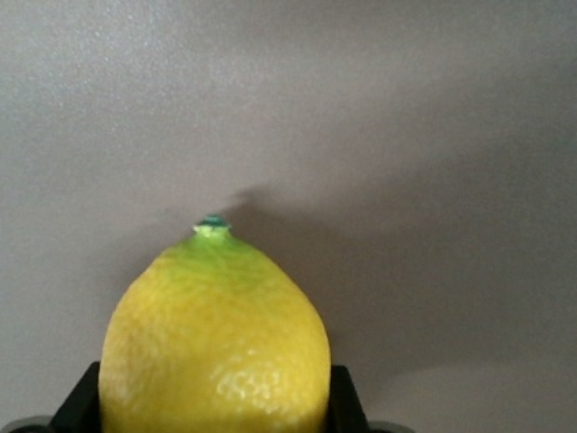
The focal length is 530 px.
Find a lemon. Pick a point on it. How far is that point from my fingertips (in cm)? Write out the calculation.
Where the fingertips would meet: pixel (218, 404), depth ≈ 16.4 cm
Lemon: pixel (215, 372), depth ≈ 12.1 cm
Forward = object depth - fingertip depth = 12.1 - 16.4 = -4.3 cm
Right of the fingertips ≈ 0.2 cm
Down from the fingertips ≈ -2.4 cm
Distance = √(forward² + right² + down²) = √((-4.3)² + 0.2² + (-2.4)²) = 4.9 cm
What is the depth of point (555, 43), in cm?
13.0
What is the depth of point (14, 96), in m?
0.153
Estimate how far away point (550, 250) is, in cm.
15.0
